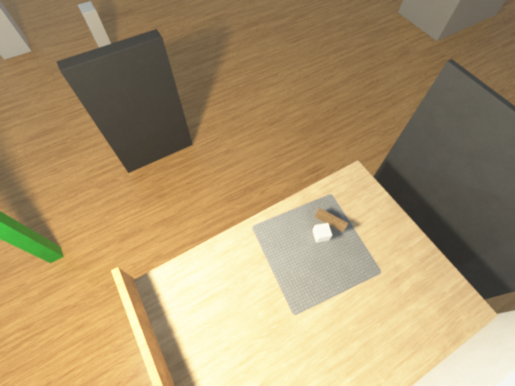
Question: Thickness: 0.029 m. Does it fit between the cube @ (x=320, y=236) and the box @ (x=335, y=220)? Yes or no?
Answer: no

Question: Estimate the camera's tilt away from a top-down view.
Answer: 29°

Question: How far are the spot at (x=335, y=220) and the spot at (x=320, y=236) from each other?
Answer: 0.078 m

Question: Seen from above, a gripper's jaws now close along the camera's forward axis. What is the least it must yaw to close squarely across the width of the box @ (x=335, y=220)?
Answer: 32°

